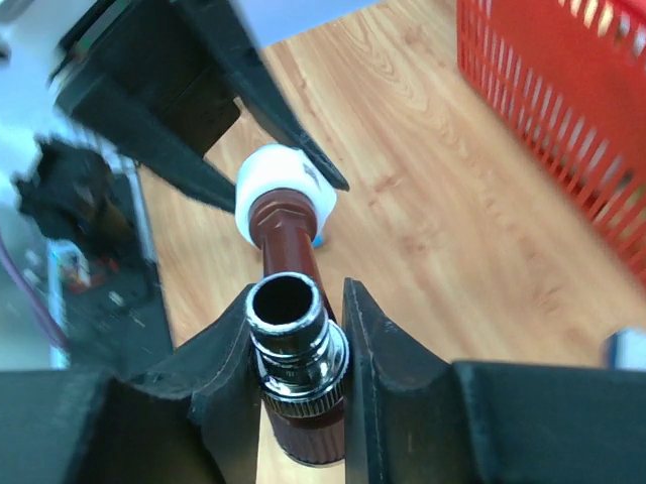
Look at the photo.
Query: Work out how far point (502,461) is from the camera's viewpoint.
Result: 3.0 cm
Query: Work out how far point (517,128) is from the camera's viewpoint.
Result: 49.4 cm
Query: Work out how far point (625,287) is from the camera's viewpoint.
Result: 41.5 cm
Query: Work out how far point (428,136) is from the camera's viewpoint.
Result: 53.3 cm
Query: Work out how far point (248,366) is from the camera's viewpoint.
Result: 7.6 cm
